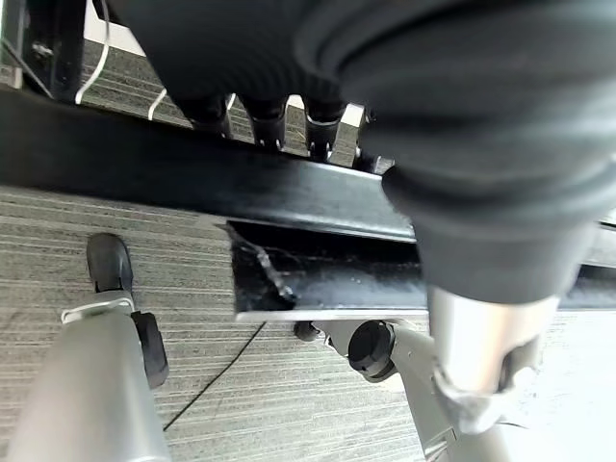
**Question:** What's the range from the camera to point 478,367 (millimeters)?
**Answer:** 100

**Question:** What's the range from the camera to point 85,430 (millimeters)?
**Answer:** 209

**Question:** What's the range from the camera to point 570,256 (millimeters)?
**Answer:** 61

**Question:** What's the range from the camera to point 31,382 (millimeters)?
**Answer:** 570

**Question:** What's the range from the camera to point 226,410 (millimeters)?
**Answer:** 743

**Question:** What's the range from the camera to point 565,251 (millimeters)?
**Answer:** 60

